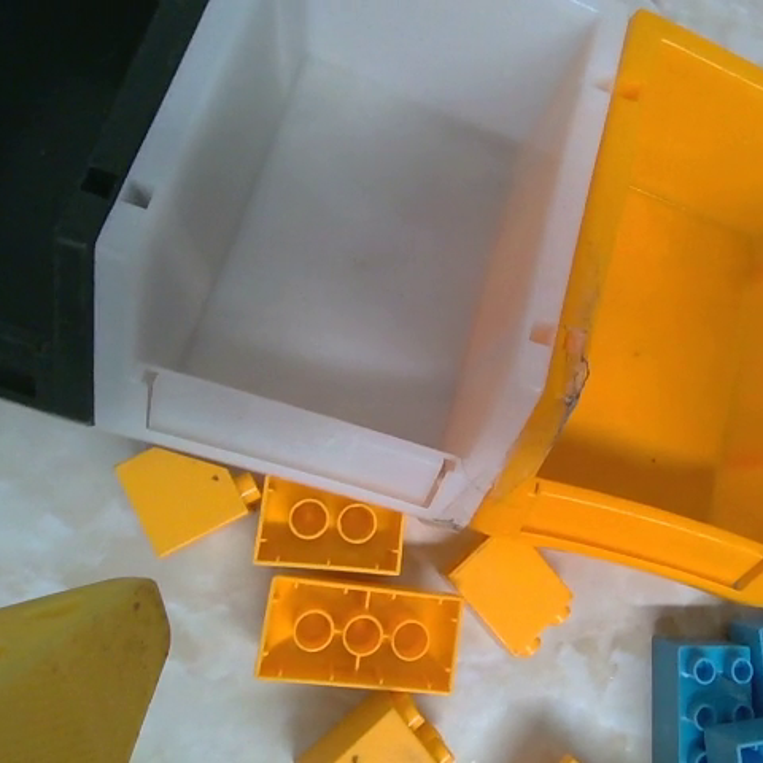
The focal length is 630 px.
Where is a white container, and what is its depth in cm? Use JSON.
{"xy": [336, 242], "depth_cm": 24.7}
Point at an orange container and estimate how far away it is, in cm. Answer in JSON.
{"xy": [725, 377], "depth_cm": 28.0}
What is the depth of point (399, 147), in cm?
26.1
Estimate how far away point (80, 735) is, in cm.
7.5
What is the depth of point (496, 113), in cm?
26.3
